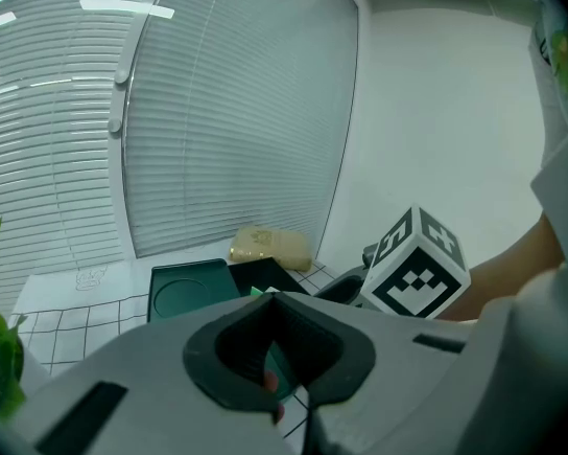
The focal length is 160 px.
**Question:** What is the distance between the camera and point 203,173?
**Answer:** 41.0 cm

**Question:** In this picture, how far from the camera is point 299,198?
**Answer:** 79.9 cm

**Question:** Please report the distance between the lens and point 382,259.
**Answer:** 12.1 cm

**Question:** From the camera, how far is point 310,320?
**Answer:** 7.3 cm

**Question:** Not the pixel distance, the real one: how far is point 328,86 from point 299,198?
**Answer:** 61.0 cm

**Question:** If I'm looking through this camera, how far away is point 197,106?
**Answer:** 31.5 cm

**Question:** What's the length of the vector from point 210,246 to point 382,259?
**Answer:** 46.5 cm

